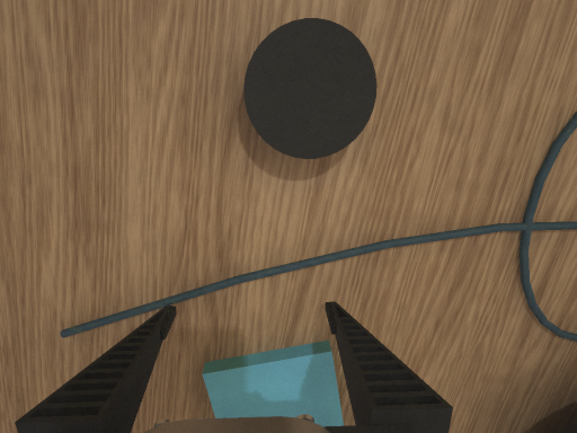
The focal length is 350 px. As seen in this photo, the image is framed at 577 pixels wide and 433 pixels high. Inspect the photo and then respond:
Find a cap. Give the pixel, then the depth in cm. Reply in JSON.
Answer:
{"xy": [310, 88], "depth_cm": 11.6}

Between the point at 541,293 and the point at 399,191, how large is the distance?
0.09 metres

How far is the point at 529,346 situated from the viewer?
17.9 centimetres

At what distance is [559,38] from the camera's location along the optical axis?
13.2 cm

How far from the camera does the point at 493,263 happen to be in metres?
0.16

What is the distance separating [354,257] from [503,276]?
0.234 ft

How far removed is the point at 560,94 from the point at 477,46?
0.04 meters

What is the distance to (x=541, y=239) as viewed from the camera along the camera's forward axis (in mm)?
159

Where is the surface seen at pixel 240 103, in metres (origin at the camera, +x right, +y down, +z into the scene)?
(-0.018, -0.044, 0.131)

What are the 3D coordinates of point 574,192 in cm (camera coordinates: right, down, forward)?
(12.4, -1.1, 15.3)

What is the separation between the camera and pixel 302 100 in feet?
0.39

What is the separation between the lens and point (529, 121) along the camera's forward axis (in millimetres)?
141

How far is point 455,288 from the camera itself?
16.5 centimetres

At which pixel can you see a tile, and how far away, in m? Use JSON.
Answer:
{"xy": [276, 385], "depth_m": 0.166}

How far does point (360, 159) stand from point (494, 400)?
0.15m

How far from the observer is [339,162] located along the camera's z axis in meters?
0.14
